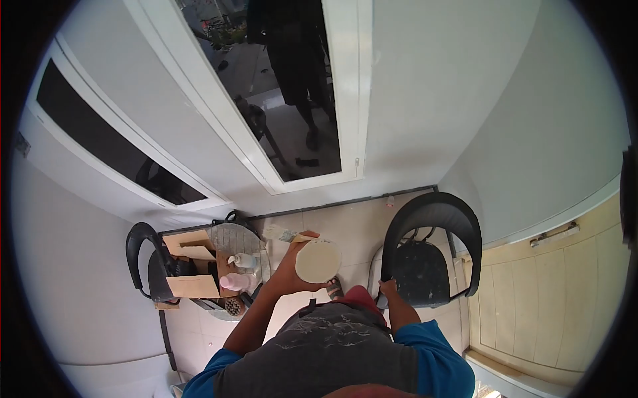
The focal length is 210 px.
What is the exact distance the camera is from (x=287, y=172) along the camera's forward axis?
1.885 meters

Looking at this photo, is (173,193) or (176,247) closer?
(176,247)

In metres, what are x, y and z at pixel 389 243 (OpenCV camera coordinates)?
(0.290, 0.206, 0.864)

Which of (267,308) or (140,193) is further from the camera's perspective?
(140,193)

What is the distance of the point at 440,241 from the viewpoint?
147.8cm

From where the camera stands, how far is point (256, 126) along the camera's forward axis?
1.382 metres

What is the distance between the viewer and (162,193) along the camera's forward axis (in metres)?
1.484

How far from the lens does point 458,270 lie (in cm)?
134.2

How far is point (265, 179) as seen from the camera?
112.7 centimetres

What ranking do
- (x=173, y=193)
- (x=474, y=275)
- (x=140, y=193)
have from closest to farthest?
(x=474, y=275), (x=140, y=193), (x=173, y=193)

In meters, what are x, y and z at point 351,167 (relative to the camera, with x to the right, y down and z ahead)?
(0.149, -0.169, 1.127)

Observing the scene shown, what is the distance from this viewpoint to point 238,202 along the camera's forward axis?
1363mm

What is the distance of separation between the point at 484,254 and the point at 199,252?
166.4 centimetres

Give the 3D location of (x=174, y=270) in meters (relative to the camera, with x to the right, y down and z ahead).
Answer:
(-0.797, 0.387, 0.816)

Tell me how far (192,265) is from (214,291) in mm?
278

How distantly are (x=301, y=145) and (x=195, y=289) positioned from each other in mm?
1521

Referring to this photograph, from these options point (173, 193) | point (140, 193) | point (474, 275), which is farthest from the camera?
point (173, 193)

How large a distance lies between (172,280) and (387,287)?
1021 mm

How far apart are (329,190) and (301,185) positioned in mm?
219

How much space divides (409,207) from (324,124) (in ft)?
4.437

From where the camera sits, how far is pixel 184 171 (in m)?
0.863

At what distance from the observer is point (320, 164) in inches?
73.25

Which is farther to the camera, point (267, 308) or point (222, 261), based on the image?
point (222, 261)
